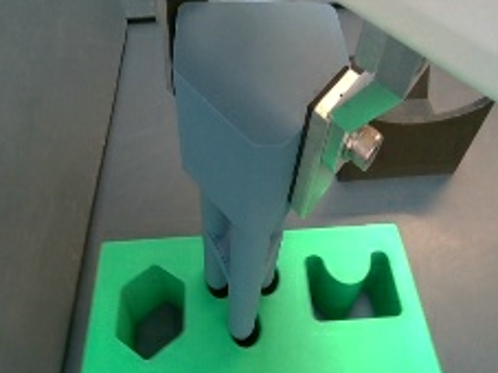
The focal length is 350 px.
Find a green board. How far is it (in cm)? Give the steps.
Pixel: (343, 356)
Opposite edges: (86, 351), (433, 351)
Apparent size = 433 - 86 = 347 px
Actual size ≈ 23.1 cm
Distance from the camera = focal length * actual size / apparent size = 350 * 23.1 / 347 = 23.3 cm
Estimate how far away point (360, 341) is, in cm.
22.8
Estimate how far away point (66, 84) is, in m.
0.371
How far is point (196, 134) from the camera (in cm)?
14.3
